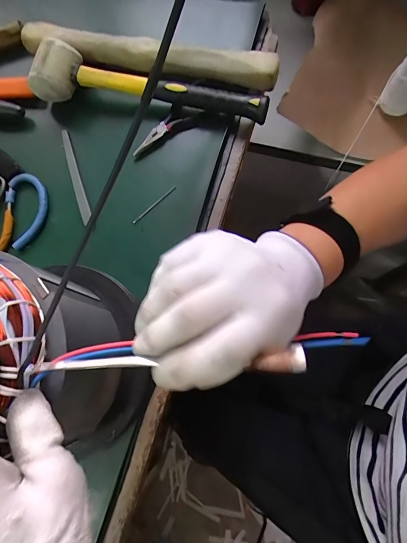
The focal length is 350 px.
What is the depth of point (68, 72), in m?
0.378
